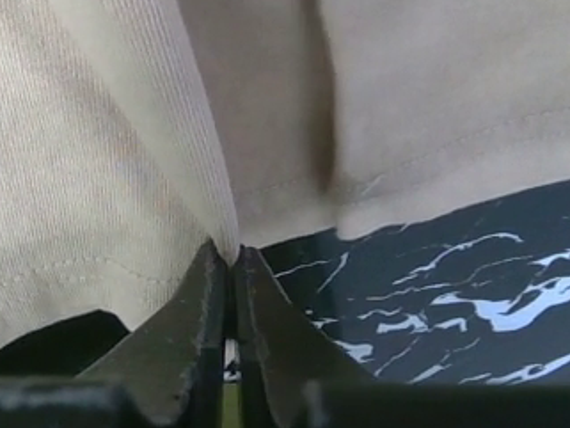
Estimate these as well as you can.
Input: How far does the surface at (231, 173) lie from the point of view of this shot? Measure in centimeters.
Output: Looks like 15.8 cm.
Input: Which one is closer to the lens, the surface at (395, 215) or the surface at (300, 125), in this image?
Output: The surface at (300, 125), by the look of it.
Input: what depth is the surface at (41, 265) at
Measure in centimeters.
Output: 16.1 cm from the camera.
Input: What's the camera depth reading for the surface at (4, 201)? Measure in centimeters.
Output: About 14.7 cm.
